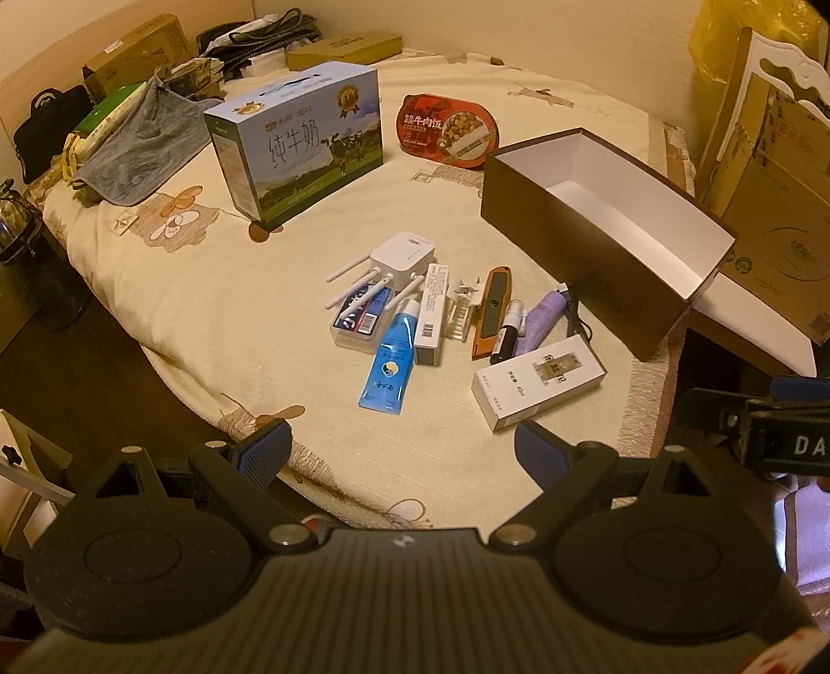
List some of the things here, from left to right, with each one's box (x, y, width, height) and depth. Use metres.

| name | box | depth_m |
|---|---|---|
| gray towel | [73, 75, 148, 131] | 0.876 |
| white rectangular box | [204, 62, 179, 169] | 0.526 |
| brown cardboard box | [286, 34, 117, 37] | 1.130 |
| white router | [325, 232, 110, 88] | 0.486 |
| clear plastic case | [330, 285, 64, 69] | 0.443 |
| blue tube | [358, 299, 62, 115] | 0.427 |
| red food package | [396, 94, 103, 74] | 0.666 |
| white rectangular box | [414, 263, 35, 103] | 0.424 |
| white rectangular box | [472, 335, 134, 96] | 0.384 |
| orange utility knife | [472, 266, 39, 94] | 0.485 |
| brown cardboard box | [481, 129, 254, 230] | 0.560 |
| small black bottle | [490, 300, 34, 64] | 0.433 |
| purple bottle | [514, 291, 52, 65] | 0.456 |

